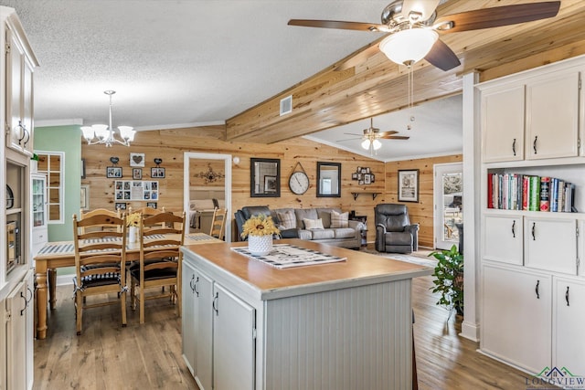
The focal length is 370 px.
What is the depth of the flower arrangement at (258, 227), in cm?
240.0
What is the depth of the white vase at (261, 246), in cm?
240.4
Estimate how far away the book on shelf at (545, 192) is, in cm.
260.0
